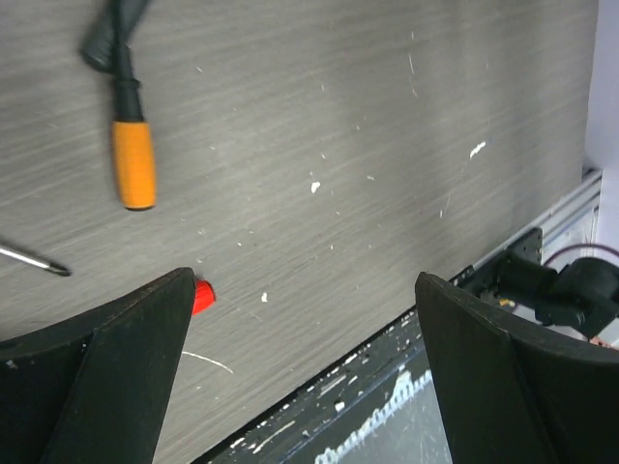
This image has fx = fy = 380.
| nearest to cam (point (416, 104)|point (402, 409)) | point (416, 104) |
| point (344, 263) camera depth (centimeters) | 37.5 |
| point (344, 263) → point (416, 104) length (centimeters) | 17.2 |
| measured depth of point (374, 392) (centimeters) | 45.1 |
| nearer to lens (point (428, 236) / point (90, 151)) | point (90, 151) |
